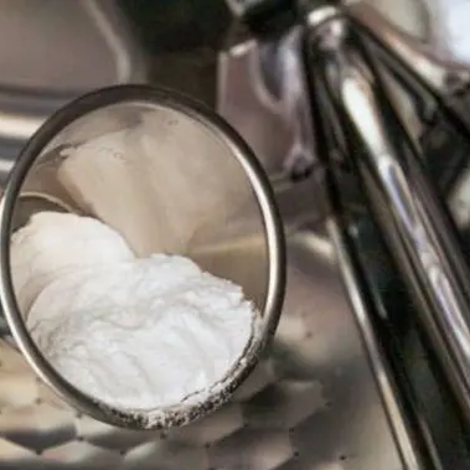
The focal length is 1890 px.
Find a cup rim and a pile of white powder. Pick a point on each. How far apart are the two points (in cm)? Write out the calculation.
Cup rim: pixel (270, 248), depth ≈ 49.3 cm
Pile of white powder: pixel (124, 314), depth ≈ 47.1 cm
Offset in the image plane ≈ 4.1 cm
Depth offset = 49.3 − 47.1 = 2.2 cm
Straight-line distance = √(offset in the image plane² + depth offset²) = √(4.1² + 2.2²) = 4.7 cm
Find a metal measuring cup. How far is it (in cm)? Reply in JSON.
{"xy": [143, 220], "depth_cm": 49.4}
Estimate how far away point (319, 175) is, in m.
0.54
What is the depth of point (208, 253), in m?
0.50
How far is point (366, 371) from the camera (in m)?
0.50
